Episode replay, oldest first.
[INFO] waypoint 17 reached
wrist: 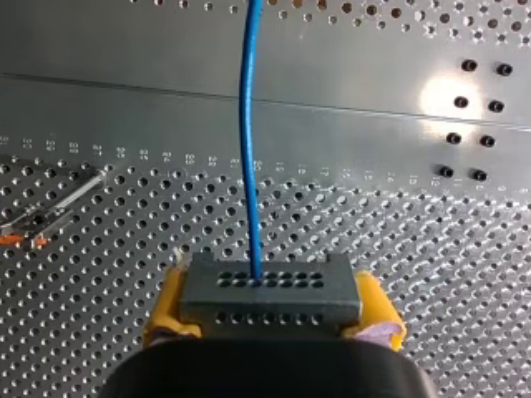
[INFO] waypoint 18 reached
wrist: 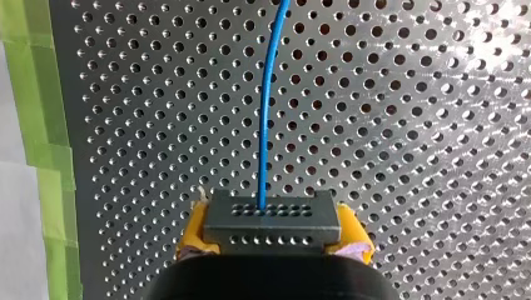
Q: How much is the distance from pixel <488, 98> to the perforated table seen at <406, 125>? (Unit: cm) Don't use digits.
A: Six centimetres
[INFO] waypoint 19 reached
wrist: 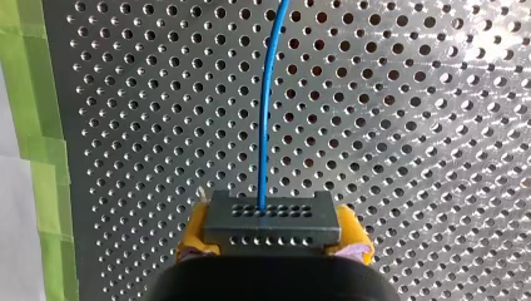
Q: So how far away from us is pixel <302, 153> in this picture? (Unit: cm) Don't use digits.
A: Thirty-three centimetres
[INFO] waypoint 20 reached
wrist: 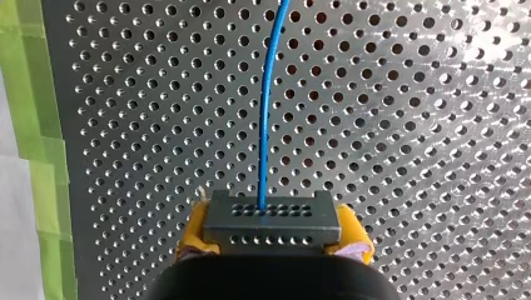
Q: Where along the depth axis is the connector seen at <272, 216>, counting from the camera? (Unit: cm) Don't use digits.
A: Eleven centimetres
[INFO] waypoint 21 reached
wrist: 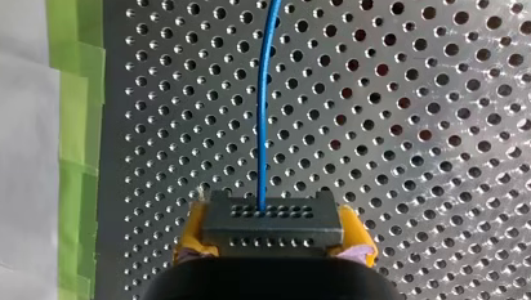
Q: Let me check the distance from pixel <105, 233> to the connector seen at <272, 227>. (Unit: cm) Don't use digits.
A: Thirty-one centimetres
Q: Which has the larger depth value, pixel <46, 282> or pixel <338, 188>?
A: Pixel <46, 282>
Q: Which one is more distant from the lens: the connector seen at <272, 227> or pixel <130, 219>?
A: Pixel <130, 219>
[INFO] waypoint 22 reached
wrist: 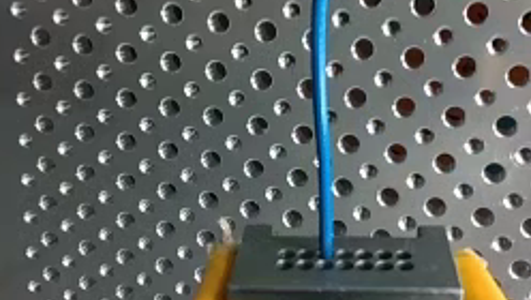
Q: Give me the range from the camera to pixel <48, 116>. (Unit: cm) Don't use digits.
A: Thirty-one centimetres
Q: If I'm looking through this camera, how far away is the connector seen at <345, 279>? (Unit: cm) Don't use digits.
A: Eleven centimetres
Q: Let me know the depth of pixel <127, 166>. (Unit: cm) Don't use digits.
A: Thirty centimetres
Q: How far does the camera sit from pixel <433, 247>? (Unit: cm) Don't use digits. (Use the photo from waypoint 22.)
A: Twelve centimetres
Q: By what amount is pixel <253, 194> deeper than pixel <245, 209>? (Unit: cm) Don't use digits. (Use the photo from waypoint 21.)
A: Twenty-one centimetres
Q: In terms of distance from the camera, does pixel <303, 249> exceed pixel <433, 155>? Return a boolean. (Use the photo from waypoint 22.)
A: False
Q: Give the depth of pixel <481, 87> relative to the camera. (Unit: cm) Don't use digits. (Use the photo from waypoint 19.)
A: Twenty-nine centimetres
